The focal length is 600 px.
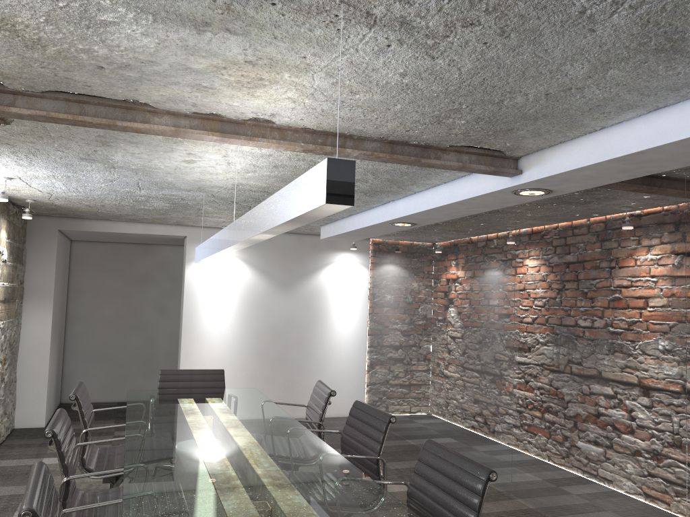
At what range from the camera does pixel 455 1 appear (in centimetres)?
149

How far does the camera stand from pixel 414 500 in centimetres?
238

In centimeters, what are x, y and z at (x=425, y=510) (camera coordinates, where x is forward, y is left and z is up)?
(229, -31, -97)

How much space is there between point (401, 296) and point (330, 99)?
4.30 m

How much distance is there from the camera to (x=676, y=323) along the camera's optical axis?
315 cm

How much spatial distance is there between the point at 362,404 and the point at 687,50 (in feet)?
7.43

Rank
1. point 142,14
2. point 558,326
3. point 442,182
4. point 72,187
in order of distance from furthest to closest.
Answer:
point 72,187, point 558,326, point 442,182, point 142,14

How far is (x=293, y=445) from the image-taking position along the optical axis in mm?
2788

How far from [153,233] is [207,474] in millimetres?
4597

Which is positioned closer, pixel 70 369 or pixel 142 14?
pixel 142 14

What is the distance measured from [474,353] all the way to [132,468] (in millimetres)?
3265

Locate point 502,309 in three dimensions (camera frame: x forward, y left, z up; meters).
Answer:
(4.64, -1.22, -0.40)

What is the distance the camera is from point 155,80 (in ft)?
6.92

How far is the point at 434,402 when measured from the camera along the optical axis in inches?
219

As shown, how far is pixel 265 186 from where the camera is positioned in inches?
160

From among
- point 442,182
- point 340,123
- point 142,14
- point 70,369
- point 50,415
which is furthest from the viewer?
point 70,369

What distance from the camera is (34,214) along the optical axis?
6.07 m

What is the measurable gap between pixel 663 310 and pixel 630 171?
0.99 metres

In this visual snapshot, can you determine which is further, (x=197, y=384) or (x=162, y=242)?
(x=162, y=242)

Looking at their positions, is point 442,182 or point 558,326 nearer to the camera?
point 442,182

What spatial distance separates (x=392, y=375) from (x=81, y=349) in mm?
3904

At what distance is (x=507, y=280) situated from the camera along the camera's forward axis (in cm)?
460

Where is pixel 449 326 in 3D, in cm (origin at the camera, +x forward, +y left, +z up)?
(539, -94, -62)
